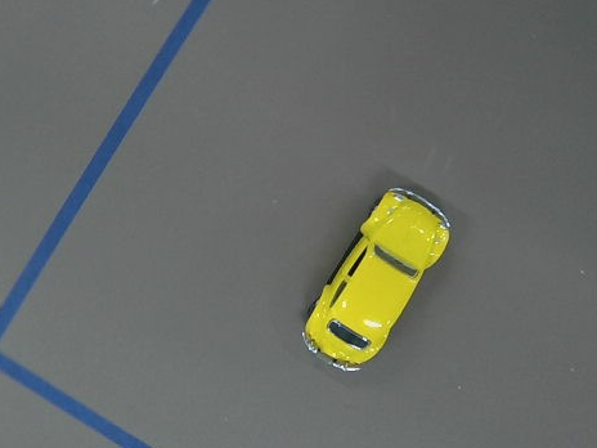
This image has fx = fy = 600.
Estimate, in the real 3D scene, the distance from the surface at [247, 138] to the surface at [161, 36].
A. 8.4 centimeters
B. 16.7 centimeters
A.
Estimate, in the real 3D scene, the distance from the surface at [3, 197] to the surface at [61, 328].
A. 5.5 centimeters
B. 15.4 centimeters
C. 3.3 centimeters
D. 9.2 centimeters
D.
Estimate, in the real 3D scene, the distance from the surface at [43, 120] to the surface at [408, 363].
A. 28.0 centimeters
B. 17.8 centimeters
A.
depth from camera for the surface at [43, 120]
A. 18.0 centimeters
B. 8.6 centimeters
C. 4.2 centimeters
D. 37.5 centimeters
D.
